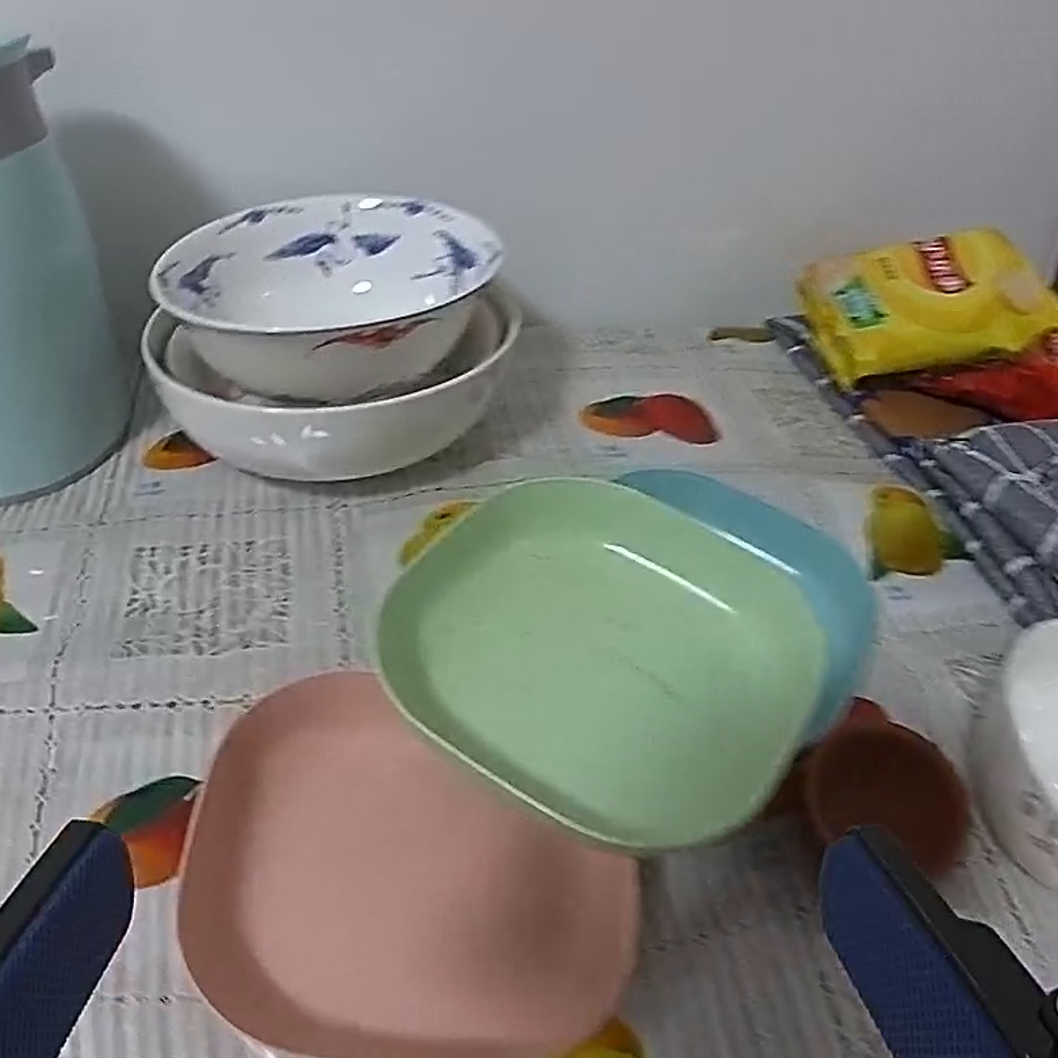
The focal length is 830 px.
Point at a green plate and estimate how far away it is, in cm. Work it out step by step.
Position in the image: (600, 663)
Opposite edges: (423, 552), (785, 764)
Size in pixels = sqrt((785 - 423)^2 + (764 - 552)^2) = 420 px
Actual size ≈ 14.4 cm
Depth = focal length * actual size / size in pixels = 830 * 14.4 / 420 = 28.5 cm
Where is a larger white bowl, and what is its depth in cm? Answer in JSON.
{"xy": [342, 425], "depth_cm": 35.3}
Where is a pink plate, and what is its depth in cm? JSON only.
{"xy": [383, 897], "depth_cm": 26.4}
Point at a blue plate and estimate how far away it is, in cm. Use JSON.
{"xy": [815, 560], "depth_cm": 36.4}
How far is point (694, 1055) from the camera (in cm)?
23.1
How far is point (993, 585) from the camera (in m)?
0.39
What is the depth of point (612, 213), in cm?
51.7
